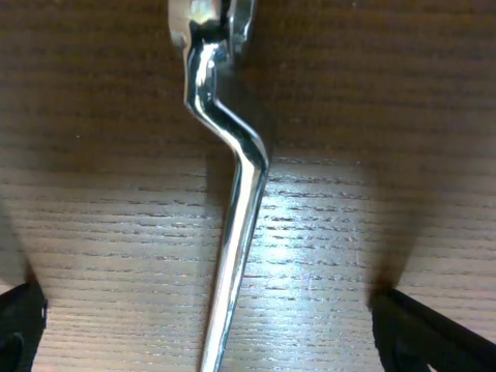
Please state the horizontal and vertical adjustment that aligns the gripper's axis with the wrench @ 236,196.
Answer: Right 7 mm, then up 37 mm
